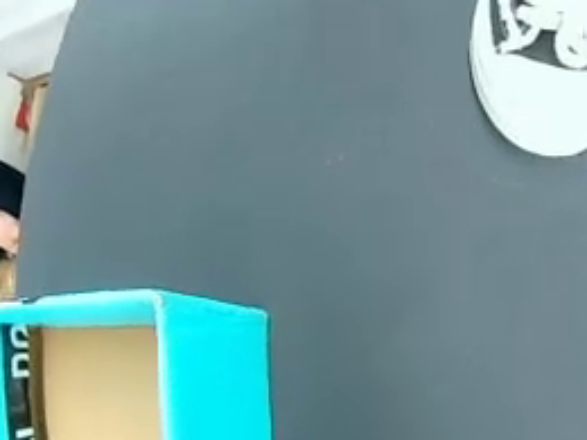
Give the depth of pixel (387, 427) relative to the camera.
About 29.5cm.
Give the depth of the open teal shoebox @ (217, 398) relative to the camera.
About 22.9cm.
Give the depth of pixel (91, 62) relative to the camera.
About 43.6cm.
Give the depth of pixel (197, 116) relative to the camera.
About 38.4cm.
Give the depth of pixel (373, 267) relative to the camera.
About 32.1cm.
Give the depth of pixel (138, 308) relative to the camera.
About 20.0cm.
